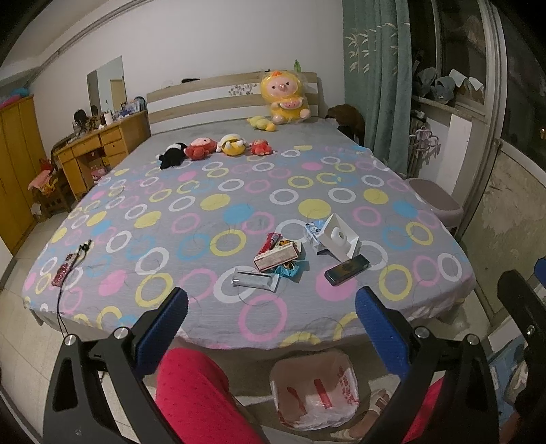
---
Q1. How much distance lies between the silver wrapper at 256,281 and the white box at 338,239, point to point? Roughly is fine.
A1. About 22 centimeters apart.

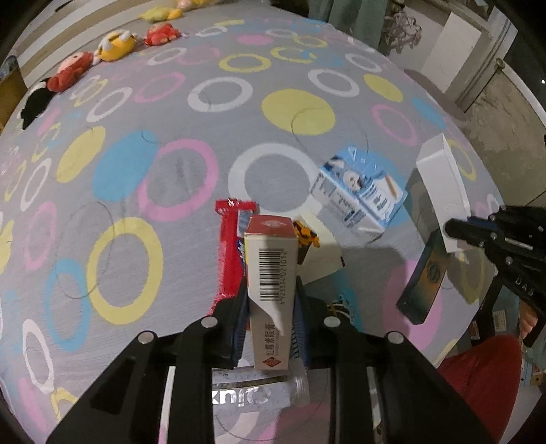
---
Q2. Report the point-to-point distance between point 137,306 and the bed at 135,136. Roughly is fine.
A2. 22 centimeters or so.

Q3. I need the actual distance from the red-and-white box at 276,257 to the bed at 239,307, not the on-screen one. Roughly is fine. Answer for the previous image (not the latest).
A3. About 14 centimeters, straight-line.

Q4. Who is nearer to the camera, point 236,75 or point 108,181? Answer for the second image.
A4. That's point 108,181.

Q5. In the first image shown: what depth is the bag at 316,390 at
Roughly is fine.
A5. The depth is 57 centimeters.

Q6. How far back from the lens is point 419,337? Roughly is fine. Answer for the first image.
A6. Close to 6 centimeters.

